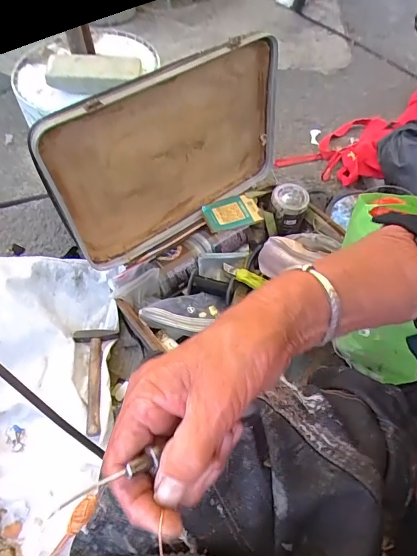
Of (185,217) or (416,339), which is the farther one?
(185,217)

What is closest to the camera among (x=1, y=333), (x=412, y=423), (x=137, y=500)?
(x=137, y=500)

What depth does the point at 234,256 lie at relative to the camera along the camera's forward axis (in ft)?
2.926

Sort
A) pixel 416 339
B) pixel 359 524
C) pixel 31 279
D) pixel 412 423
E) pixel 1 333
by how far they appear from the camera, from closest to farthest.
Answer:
pixel 359 524
pixel 416 339
pixel 412 423
pixel 1 333
pixel 31 279

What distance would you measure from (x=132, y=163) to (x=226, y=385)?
0.685m

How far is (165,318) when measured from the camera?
782 millimetres

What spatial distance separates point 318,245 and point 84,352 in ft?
1.791

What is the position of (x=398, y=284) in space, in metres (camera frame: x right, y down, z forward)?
(0.130, 0.004, 0.272)

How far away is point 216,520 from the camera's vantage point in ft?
0.890

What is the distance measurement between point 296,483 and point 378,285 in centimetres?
14.7

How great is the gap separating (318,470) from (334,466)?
0.037ft

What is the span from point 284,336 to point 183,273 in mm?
652

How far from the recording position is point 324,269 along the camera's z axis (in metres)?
0.262

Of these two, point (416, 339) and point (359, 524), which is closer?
point (359, 524)

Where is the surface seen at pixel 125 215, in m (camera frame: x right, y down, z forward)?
(-0.183, -0.138, 0.872)

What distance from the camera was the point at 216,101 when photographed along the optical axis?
885mm

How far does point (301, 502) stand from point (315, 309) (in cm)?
13.3

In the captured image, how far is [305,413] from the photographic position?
1.045 feet

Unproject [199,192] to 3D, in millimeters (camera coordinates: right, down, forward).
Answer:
(-22, -204, 948)

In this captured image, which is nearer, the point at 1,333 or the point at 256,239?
the point at 1,333

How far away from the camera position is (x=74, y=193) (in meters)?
0.783

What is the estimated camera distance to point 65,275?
3.017 ft

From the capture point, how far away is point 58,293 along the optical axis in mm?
906
